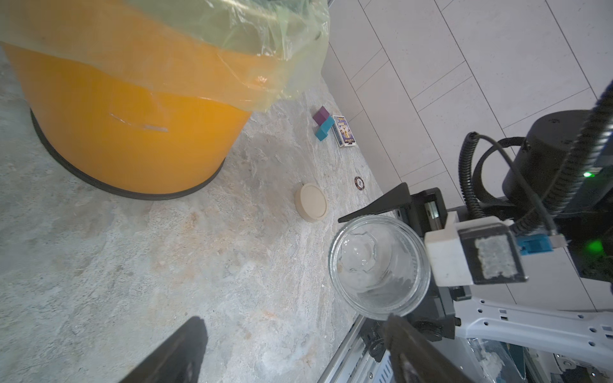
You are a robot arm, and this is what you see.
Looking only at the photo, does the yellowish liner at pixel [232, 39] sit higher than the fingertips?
yes
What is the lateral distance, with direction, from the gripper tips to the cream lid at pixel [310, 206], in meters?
right: 0.027 m
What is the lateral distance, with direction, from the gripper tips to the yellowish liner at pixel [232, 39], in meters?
left: 0.039 m
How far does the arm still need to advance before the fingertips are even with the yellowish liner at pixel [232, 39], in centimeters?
9.0 cm
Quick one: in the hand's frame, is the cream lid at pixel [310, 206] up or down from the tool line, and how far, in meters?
down: 0.127 m
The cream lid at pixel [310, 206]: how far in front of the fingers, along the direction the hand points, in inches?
13.2 in
